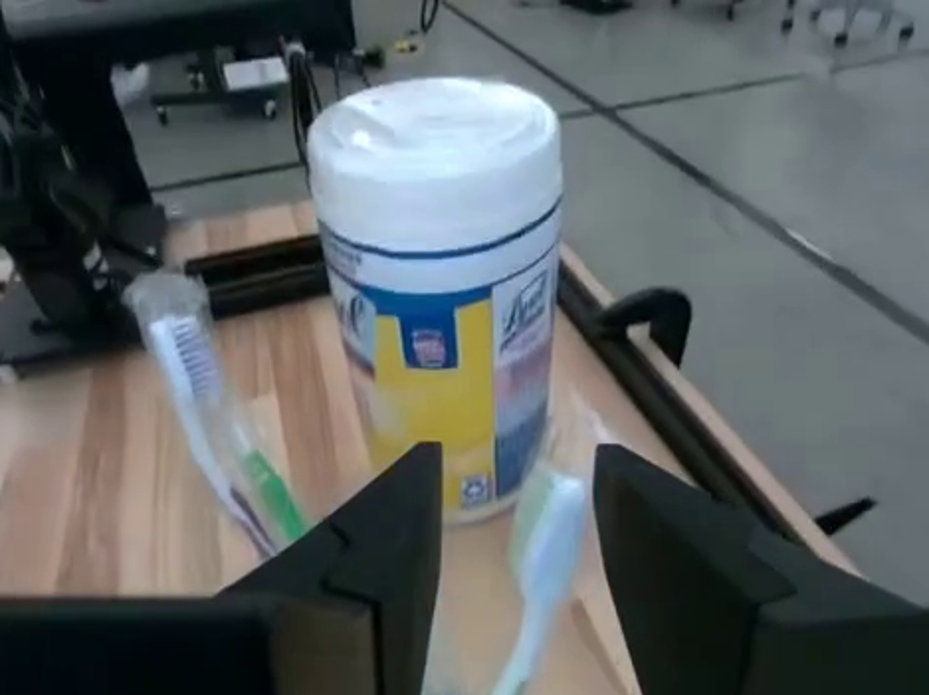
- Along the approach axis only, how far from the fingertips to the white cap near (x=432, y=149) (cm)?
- Around 15.9 cm
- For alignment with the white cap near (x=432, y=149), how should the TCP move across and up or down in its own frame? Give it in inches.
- 0.8 in to the left, 1.7 in up
